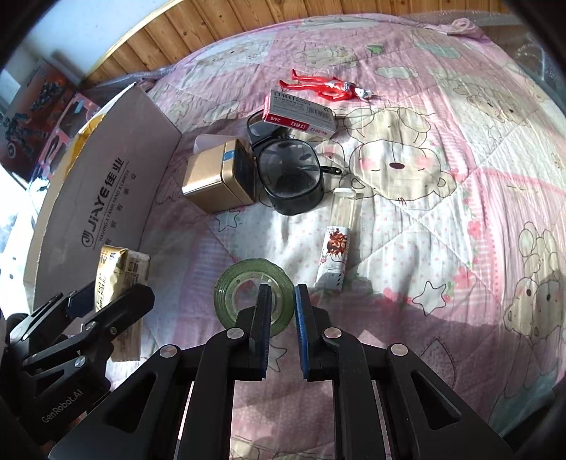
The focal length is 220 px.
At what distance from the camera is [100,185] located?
0.171m

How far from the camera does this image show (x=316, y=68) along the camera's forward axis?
0.851 ft

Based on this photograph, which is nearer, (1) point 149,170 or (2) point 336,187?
(2) point 336,187

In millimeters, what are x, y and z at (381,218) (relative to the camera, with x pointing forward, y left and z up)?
(158, -79, 13)

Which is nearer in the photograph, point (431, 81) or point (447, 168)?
point (447, 168)

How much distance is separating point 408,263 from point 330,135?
14.0 cm

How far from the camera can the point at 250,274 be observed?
0.402ft

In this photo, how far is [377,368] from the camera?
0.203 ft

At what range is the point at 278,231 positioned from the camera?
0.181 m

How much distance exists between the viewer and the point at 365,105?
0.205 metres

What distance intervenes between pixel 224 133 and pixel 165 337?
24.8cm

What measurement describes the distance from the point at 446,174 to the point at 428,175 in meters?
0.022

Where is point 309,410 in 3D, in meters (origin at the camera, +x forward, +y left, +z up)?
(0.121, -0.021, -0.129)

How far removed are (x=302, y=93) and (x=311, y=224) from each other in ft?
0.602

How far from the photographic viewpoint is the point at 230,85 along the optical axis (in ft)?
1.013

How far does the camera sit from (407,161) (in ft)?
0.549

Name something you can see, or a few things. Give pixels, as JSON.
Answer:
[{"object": "green tape roll", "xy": [253, 290]}]

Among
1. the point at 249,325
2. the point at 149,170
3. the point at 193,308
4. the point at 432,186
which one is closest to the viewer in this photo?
the point at 249,325
